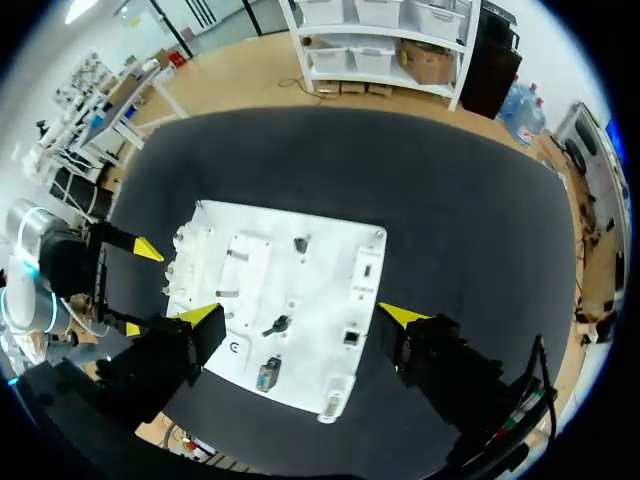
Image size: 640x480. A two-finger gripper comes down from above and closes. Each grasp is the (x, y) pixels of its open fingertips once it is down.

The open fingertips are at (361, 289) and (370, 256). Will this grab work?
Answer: No

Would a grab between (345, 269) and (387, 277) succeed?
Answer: Yes

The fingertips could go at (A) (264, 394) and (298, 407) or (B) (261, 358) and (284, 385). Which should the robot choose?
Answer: B

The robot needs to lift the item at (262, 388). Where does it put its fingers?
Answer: [[259, 366], [287, 376]]

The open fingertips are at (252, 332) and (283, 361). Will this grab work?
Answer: No

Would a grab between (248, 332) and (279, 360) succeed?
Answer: No

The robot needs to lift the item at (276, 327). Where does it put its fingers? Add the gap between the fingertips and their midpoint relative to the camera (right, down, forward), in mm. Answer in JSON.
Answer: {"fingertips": [[270, 317], [292, 337]], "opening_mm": 36, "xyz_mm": [-32, 111, 232]}

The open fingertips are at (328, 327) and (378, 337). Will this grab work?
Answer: Yes

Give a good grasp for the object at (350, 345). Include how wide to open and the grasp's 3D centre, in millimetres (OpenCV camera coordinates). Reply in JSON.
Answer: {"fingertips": [[335, 332], [368, 341]], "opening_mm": 41, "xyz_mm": [49, 117, 218]}

